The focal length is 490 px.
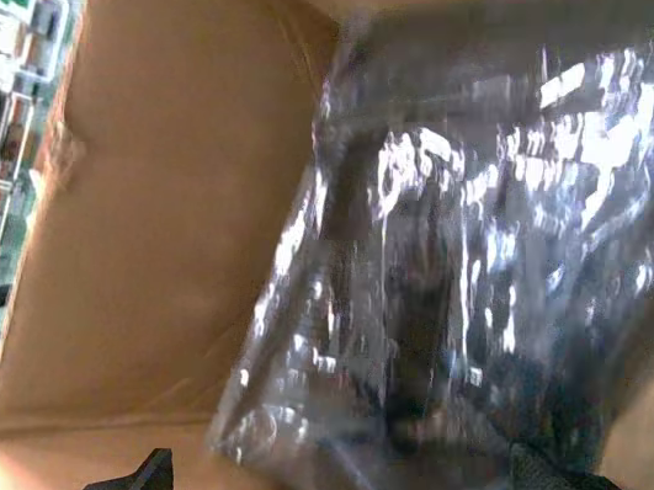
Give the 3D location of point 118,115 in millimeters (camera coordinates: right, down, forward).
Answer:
(-106, -66, 246)

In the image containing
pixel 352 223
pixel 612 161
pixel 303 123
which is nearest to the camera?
pixel 612 161

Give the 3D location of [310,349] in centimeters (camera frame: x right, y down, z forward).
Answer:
(-0.9, 6.0, 27.6)

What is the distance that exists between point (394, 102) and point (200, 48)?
111 mm

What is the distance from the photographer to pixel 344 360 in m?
0.263

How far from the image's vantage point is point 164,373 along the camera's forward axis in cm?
32.0

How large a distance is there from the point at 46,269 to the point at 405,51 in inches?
8.74

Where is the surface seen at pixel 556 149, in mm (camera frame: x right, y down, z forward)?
(98, -41, 206)

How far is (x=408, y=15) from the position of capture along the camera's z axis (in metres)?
0.265

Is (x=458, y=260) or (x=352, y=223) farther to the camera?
(x=352, y=223)

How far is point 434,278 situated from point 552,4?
0.132m

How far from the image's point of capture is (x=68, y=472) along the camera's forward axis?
0.254 metres

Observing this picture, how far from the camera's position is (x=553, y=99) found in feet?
0.682

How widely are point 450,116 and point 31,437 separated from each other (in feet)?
0.984

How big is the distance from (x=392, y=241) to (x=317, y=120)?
101 mm

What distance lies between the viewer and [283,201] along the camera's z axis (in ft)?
1.059

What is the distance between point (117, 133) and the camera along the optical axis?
0.249m

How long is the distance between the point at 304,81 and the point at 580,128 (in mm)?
169

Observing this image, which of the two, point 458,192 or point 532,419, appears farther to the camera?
point 458,192

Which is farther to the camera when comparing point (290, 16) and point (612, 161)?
point (290, 16)

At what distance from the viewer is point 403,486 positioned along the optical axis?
0.719 feet

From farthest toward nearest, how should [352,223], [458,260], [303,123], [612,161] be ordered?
[303,123] > [352,223] > [458,260] > [612,161]

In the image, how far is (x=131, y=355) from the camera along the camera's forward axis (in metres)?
0.299
